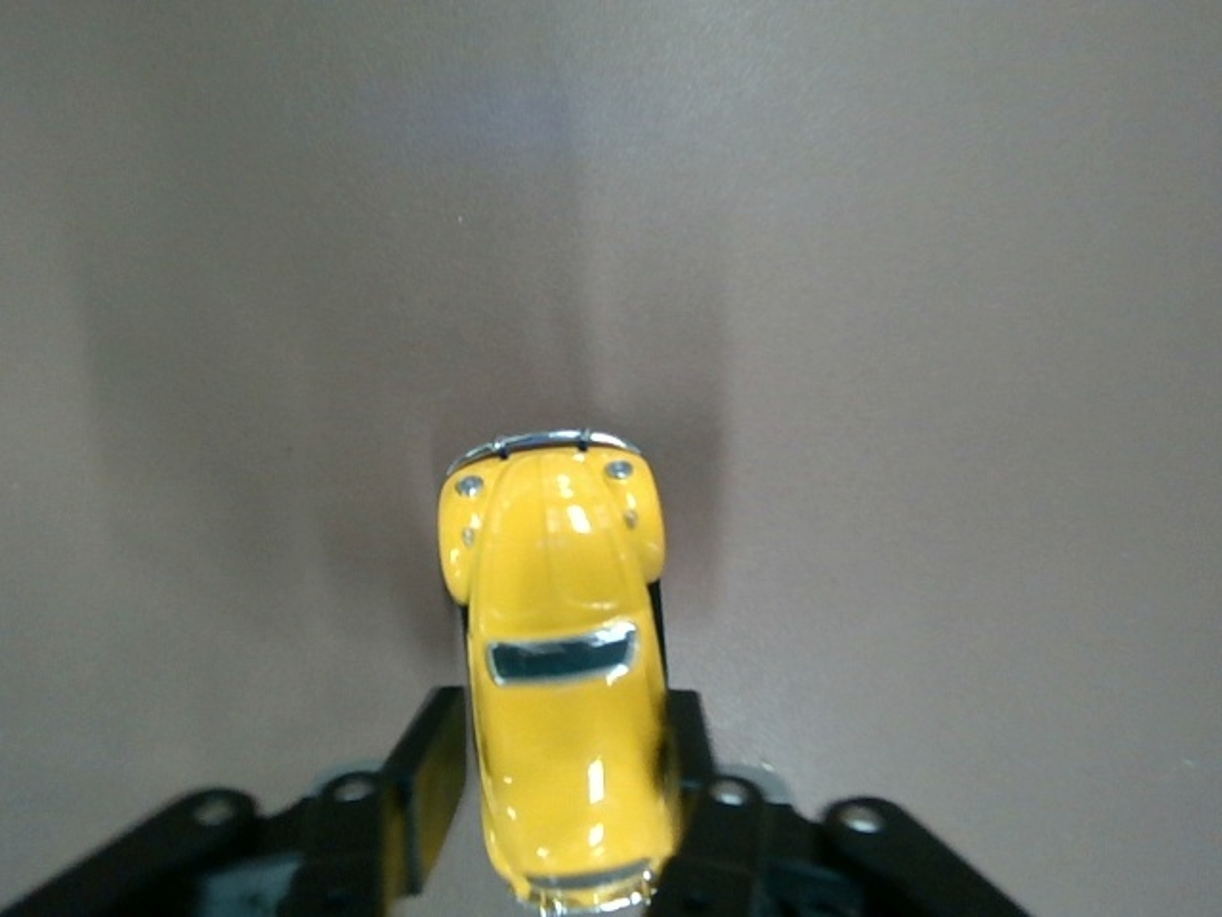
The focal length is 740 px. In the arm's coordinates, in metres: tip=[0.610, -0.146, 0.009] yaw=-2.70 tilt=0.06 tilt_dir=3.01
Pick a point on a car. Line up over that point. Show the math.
Car: at (564, 669)
Where the gripper would land: (567, 730)
Gap right in the picture: about 0.000 m
Gap up in the picture: about 0.024 m
Picture right, in the arm's axes = (cos(yaw), sin(yaw)) = (cos(-2.70), sin(-2.70)) = (-0.904, -0.427)
Picture up, in the arm's axes = (-sin(yaw), cos(yaw)) = (0.427, -0.904)
Move = gap right * picture right + gap up * picture up = 0.000 * (-0.904, -0.427) + 0.024 * (0.427, -0.904) = (0.010, -0.022) m
New position = tip + move = (0.610, -0.146) + (0.010, -0.022) = (0.620, -0.168) m
Distance to move = sqrt(0.010^2 + (-0.022)^2) = 0.024 m
Lined up before the move (within 0.02 m)? 0.024 >= 0.02, so no
